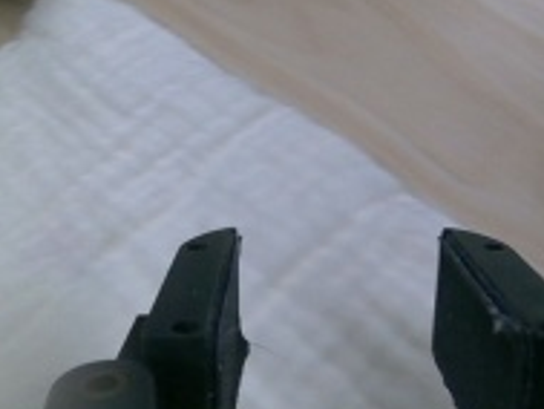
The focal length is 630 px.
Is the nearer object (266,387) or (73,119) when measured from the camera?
(266,387)

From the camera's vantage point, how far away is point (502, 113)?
18.7cm

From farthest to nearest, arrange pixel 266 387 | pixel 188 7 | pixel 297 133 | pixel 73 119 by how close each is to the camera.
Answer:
1. pixel 188 7
2. pixel 73 119
3. pixel 297 133
4. pixel 266 387

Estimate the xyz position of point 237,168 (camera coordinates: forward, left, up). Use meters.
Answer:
(0.189, 0.010, 0.011)

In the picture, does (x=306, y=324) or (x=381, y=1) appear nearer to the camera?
(x=306, y=324)

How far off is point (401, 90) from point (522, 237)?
6.2cm

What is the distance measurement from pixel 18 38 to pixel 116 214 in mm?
103

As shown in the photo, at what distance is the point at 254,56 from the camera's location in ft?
0.716

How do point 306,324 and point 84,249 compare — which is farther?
point 84,249

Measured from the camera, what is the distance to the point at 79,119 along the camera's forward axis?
0.215 meters

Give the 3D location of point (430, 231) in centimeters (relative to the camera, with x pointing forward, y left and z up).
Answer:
(16.7, -4.2, -0.7)

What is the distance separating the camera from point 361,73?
8.08 inches

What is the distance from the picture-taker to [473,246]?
0.306ft

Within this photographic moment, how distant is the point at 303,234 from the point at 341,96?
0.053 m

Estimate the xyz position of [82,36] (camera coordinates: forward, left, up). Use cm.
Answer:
(24.0, 7.1, 6.3)

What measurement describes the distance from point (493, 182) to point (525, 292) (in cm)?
9.9

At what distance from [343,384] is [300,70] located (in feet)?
0.355

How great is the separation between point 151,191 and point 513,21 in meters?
0.130

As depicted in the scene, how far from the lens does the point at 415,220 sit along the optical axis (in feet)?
0.555

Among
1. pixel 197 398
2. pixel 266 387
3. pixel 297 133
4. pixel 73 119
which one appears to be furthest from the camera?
pixel 73 119

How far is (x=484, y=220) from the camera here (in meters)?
0.166

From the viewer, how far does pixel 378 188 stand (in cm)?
17.7

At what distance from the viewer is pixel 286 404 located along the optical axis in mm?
146
